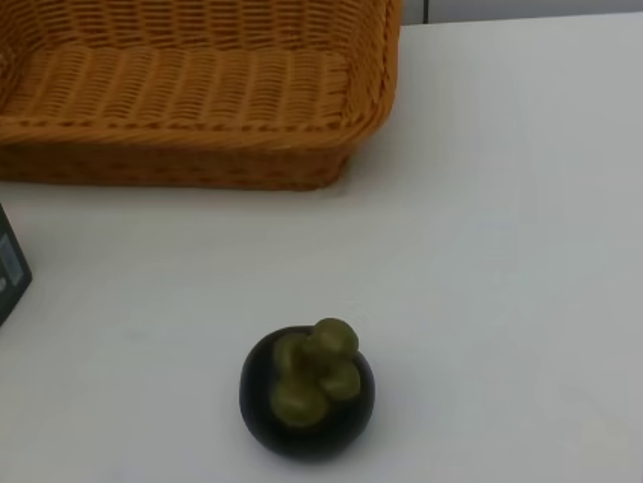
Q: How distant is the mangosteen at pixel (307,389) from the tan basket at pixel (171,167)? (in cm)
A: Roughly 21 cm
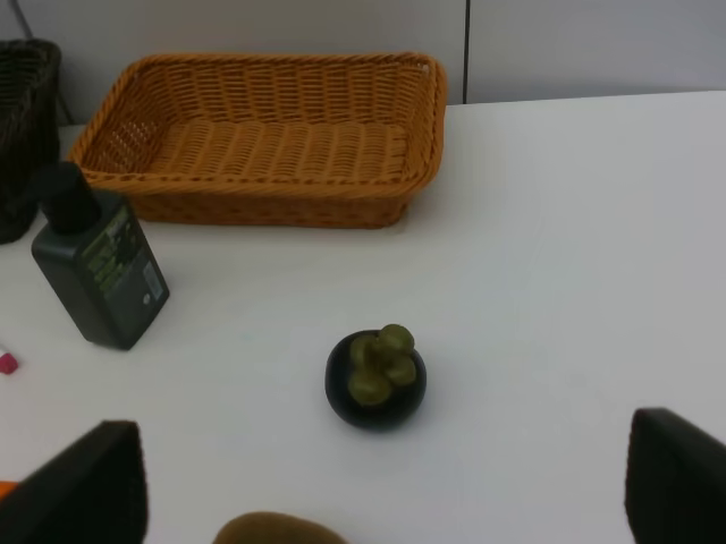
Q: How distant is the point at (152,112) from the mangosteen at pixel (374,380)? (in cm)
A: Roughly 42 cm
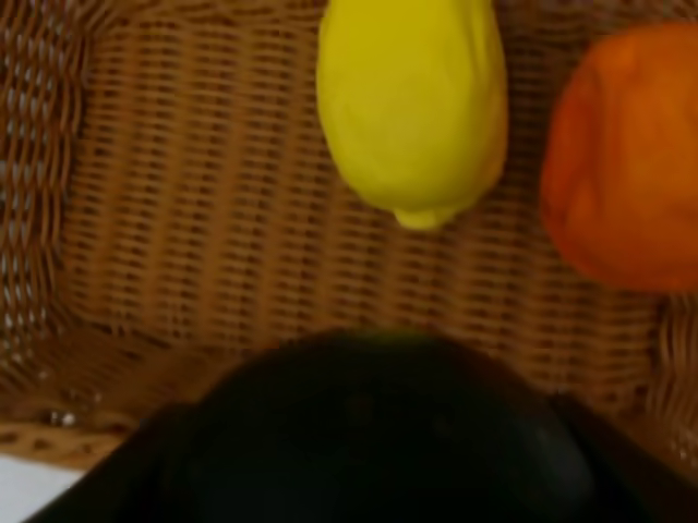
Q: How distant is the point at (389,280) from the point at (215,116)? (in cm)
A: Roughly 11 cm
